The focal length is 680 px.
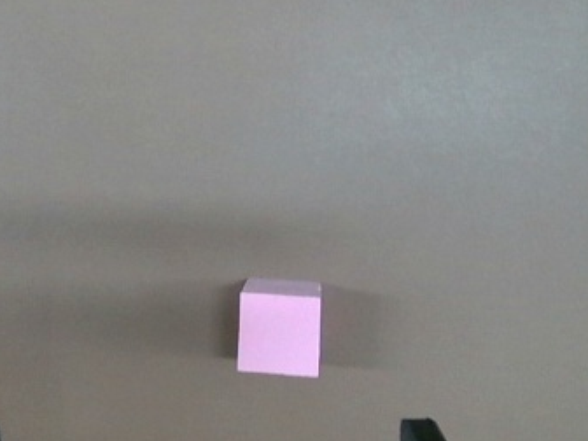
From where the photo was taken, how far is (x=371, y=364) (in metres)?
0.563

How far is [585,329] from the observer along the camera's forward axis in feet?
1.808

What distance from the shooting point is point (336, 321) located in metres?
0.561

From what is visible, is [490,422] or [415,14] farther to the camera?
[490,422]

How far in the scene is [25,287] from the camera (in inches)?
22.52

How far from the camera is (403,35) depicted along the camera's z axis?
0.531 metres

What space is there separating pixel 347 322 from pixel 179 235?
155mm

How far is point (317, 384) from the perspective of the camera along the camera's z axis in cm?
56.8

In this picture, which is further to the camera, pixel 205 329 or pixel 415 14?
pixel 205 329

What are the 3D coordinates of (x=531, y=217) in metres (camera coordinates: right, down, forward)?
(0.184, -0.003, 0.543)

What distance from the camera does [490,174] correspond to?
0.540 meters

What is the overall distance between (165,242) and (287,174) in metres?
0.117

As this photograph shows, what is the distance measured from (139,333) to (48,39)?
0.259 m

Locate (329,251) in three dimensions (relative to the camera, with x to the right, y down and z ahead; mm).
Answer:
(28, 24, 555)

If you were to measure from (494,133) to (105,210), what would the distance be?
320 millimetres

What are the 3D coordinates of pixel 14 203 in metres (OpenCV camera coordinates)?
(-0.239, -0.014, 0.564)

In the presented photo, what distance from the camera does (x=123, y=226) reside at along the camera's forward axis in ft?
1.841

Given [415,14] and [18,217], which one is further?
[18,217]

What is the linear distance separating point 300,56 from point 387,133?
0.304 ft

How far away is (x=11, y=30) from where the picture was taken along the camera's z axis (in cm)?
54.6

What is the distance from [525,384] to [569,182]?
0.163 m
